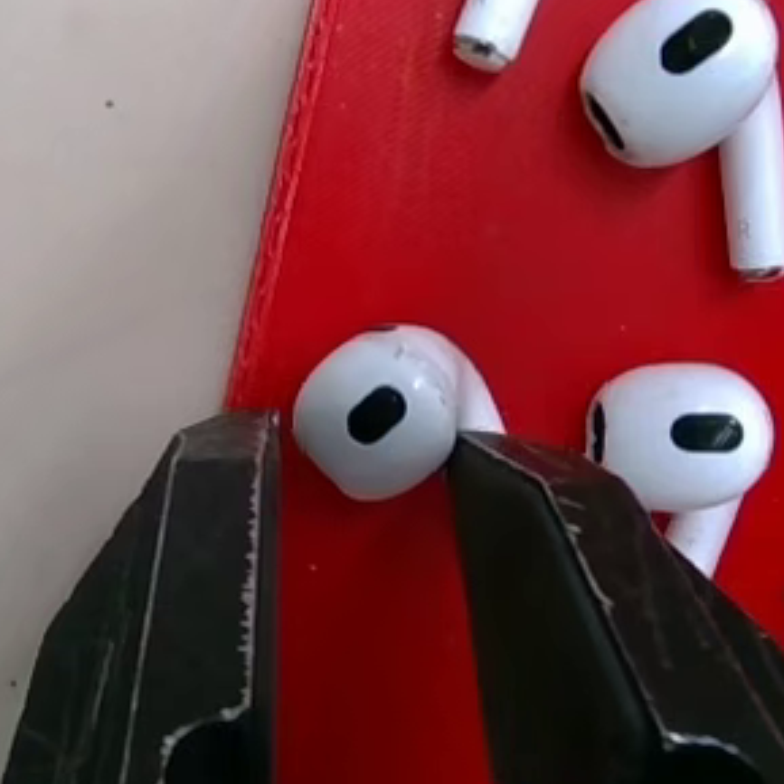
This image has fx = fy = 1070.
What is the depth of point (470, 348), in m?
0.108
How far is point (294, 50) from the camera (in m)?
0.101
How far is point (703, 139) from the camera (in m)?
0.098
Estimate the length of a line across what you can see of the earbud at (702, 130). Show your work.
Physical size ≈ 1.8 cm
Opposite edges: (604, 139), (783, 124)
Size in the image = √((783 - 604)² + (139 - 124)²) = 180 px
